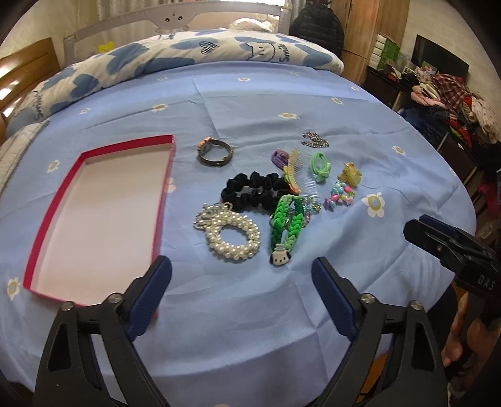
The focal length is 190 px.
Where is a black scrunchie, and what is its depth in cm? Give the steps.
Pixel: (274, 185)
Edges: (222, 190), (292, 193)
Size in the image = √((292 - 222)² + (193 - 190)²) = 70 px
True size ≈ 9.3 cm
Depth = focal length × true size / size in the image = 190 × 9.3 / 70 = 25.2 cm
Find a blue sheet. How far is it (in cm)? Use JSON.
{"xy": [246, 334], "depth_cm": 14.6}
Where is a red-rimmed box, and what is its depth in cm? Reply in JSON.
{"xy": [98, 239], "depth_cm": 20.1}
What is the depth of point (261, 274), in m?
0.188
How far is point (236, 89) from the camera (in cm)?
52.0
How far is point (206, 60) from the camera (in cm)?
68.4
